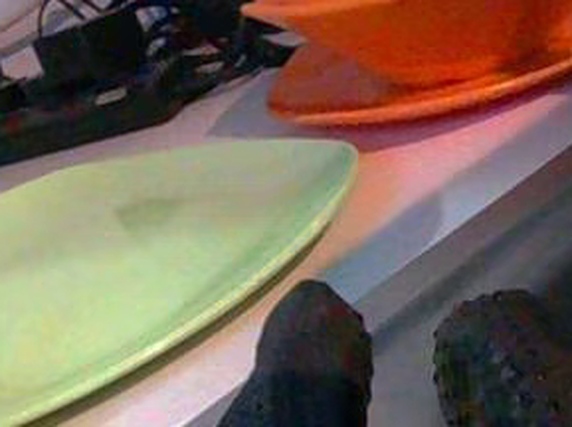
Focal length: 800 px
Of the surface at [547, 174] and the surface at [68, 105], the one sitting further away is the surface at [68, 105].
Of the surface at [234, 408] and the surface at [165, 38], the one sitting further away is the surface at [165, 38].
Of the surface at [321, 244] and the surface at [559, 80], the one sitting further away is the surface at [559, 80].
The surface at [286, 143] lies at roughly 32.4 centimeters from the camera.
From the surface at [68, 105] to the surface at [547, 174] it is 37.8 centimeters.
